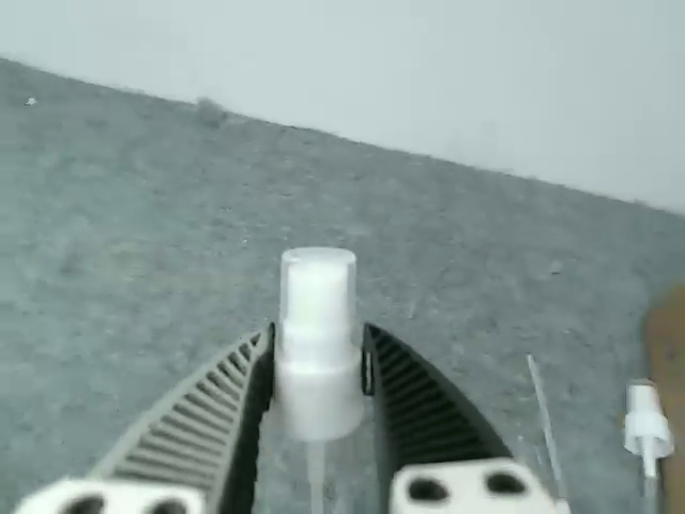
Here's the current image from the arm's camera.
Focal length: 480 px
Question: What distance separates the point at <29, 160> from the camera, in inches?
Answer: about 15.4 in

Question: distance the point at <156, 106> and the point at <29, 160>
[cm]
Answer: about 12.1 cm

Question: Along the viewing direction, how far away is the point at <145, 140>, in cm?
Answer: about 42.3 cm

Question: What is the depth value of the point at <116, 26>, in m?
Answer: about 0.435 m

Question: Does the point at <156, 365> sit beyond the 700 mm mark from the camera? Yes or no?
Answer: no

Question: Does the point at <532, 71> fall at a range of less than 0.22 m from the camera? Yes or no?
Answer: no

